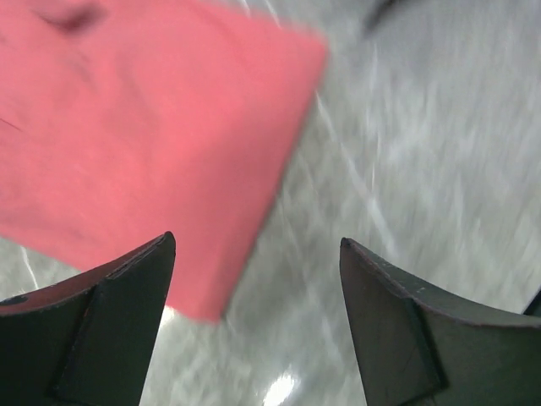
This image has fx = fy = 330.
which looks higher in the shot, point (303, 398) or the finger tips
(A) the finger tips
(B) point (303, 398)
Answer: A
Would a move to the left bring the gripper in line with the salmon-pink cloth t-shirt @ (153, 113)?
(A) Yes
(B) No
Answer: A
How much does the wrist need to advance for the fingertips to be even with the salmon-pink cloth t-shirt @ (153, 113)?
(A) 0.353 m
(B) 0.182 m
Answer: B
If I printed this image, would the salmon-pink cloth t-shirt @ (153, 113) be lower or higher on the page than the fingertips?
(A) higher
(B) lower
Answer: A
